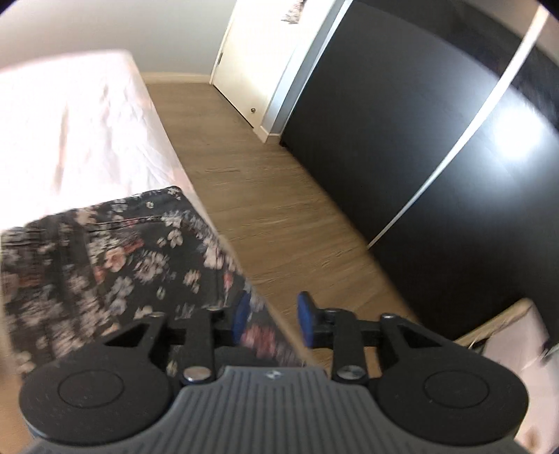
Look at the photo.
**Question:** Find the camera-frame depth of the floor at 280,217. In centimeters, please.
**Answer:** 119 cm

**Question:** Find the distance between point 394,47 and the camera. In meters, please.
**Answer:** 0.74 m

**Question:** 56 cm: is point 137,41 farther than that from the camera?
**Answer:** yes

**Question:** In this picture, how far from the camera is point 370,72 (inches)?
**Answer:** 34 in

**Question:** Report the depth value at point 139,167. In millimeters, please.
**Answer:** 419 mm

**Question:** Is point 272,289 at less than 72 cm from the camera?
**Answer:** no

